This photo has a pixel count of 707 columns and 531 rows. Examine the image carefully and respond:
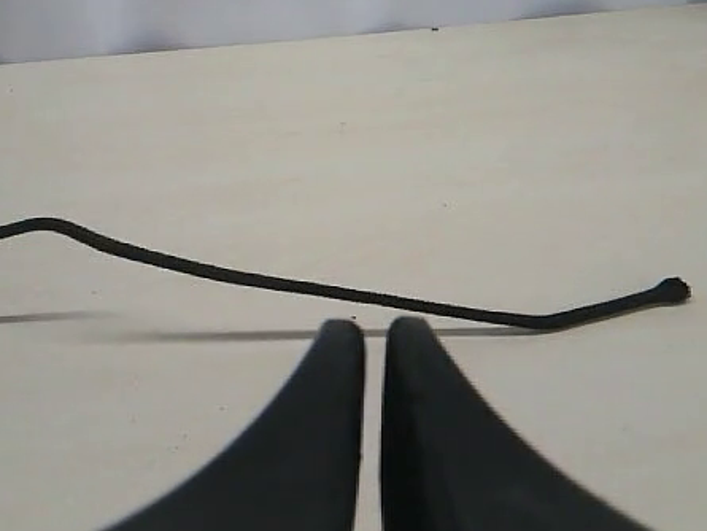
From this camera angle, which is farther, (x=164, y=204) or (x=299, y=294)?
(x=164, y=204)

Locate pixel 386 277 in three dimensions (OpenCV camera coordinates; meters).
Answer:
(0.018, 0.006, 0.432)

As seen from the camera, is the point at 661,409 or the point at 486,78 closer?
the point at 661,409

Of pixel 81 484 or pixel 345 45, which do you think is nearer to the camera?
pixel 81 484

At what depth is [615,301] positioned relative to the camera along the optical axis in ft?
1.332

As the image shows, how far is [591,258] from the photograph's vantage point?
1.430 feet

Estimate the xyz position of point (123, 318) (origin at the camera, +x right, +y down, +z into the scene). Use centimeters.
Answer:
(-12.1, 2.7, 41.6)

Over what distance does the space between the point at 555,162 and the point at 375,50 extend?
0.755 ft

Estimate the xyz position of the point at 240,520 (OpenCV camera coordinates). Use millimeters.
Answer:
(-9, 20, 65)

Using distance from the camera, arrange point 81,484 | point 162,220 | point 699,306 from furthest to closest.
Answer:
point 162,220 > point 699,306 > point 81,484

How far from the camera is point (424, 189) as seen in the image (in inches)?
19.55

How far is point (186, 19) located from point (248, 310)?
0.369 meters

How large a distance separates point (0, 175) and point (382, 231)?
0.270 metres

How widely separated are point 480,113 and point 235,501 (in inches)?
20.96

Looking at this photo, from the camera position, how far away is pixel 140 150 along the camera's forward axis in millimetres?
553

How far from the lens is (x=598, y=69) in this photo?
622mm

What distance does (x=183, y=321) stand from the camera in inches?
16.21

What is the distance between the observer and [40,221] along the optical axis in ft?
1.286

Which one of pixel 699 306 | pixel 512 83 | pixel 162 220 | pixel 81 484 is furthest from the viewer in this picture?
pixel 512 83

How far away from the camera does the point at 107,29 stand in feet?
2.226

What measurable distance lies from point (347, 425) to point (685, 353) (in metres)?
0.334

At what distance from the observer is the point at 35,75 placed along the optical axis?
0.660 metres

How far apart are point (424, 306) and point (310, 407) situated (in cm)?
32.1
